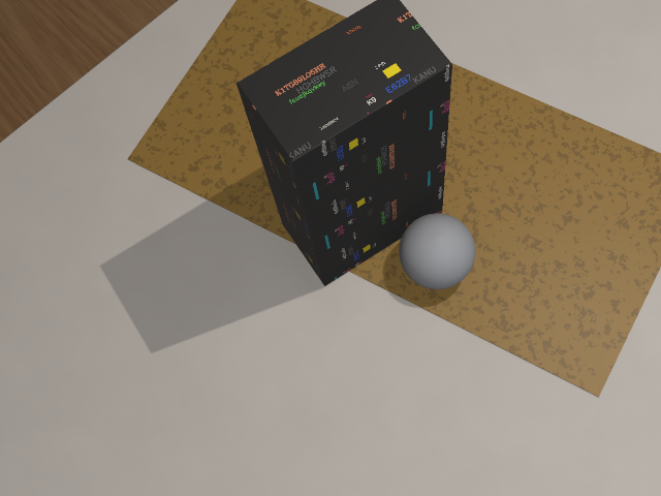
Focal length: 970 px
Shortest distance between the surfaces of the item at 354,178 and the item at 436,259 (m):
0.006
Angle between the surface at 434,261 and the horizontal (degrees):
37
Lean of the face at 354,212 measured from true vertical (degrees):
0
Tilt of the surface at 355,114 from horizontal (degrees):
2
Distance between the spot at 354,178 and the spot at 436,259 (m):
0.133
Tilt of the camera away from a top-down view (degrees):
22
